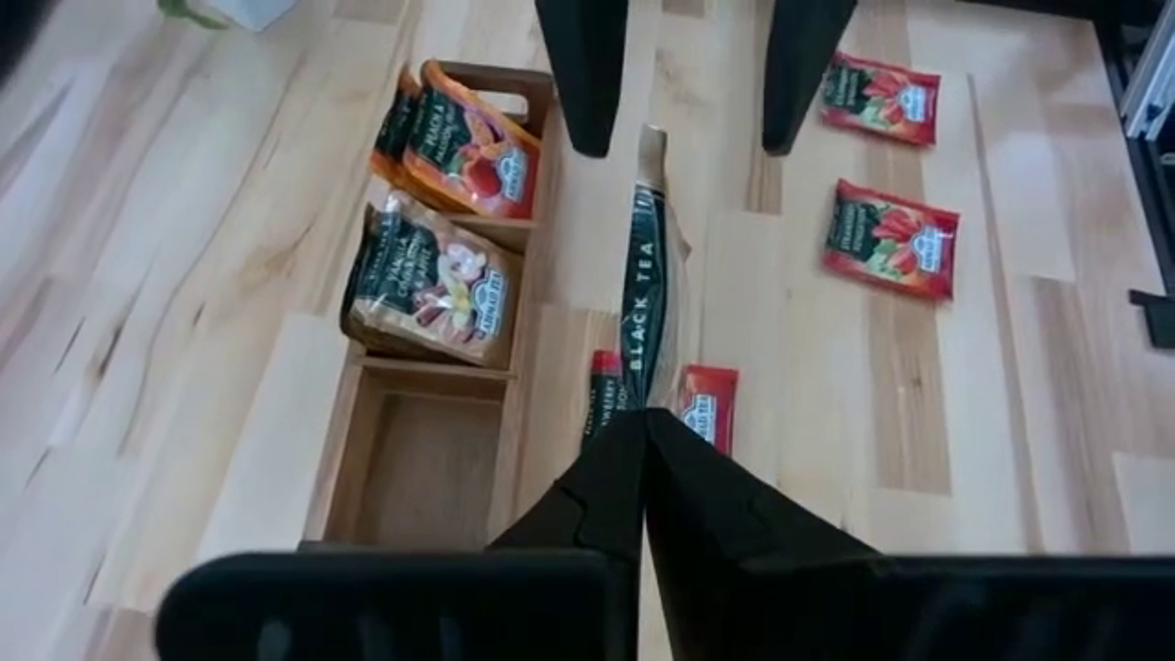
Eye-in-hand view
A grasp on the red sachet at (x=891, y=235) requires a jaw opening of about 73 mm.
The distance from the camera to the red sachet at (x=891, y=235) is 349 mm.
